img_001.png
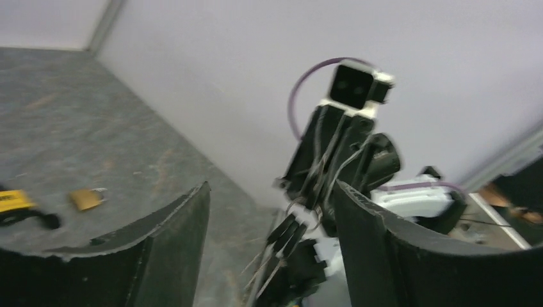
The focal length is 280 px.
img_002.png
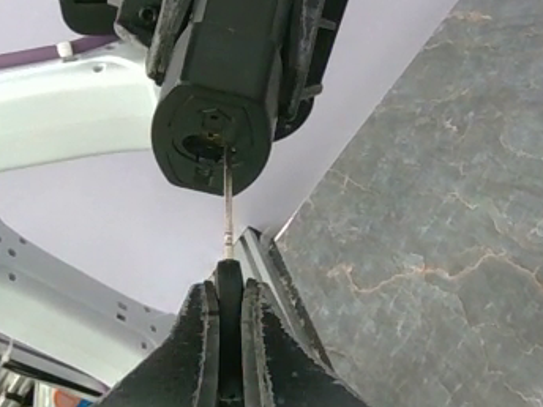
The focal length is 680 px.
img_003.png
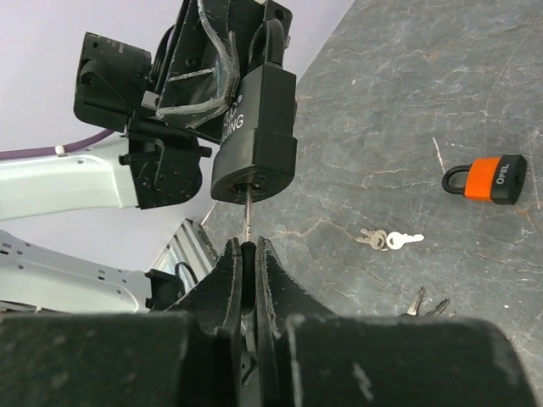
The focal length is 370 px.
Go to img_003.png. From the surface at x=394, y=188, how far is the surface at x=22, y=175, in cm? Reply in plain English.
Going straight from the surface at x=394, y=188 to the surface at x=22, y=175 covers 39.3cm.
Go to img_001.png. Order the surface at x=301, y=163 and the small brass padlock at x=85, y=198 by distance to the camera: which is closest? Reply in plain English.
The surface at x=301, y=163 and the small brass padlock at x=85, y=198 differ in depth, and the closer of them is the surface at x=301, y=163.
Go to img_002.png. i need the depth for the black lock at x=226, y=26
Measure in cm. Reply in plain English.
From where the picture was taken, the black lock at x=226, y=26 is about 15.2cm away.
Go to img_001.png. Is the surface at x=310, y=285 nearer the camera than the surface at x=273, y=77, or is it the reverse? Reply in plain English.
Of the surface at x=310, y=285 and the surface at x=273, y=77, nearest the camera position is the surface at x=310, y=285.
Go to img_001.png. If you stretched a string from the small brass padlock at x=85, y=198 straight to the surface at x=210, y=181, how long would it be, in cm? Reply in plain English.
The direct distance between the small brass padlock at x=85, y=198 and the surface at x=210, y=181 works out to 31.3cm.
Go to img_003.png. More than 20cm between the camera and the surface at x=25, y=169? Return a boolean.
True
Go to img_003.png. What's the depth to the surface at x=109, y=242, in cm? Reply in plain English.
The surface at x=109, y=242 lies at roughly 75.5cm from the camera.
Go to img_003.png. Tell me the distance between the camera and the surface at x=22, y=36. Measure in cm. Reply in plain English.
From the lens, the surface at x=22, y=36 is about 54.5cm away.
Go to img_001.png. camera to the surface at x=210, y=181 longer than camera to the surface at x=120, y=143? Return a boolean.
True
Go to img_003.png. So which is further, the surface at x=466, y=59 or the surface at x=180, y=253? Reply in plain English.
Of the surface at x=466, y=59 and the surface at x=180, y=253, the one with the larger depth is the surface at x=180, y=253.
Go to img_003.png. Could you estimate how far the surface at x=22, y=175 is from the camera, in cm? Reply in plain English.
The surface at x=22, y=175 has a depth from the camera of 30.5cm.
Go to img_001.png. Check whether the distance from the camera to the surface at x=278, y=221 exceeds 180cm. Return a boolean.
False
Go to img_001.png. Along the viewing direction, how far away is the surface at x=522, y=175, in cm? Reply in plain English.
Measured from the camera, the surface at x=522, y=175 is 78.4cm away.
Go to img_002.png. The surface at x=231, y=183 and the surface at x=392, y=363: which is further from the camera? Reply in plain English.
Seen from the camera, of the surface at x=231, y=183 and the surface at x=392, y=363 the further one is the surface at x=392, y=363.
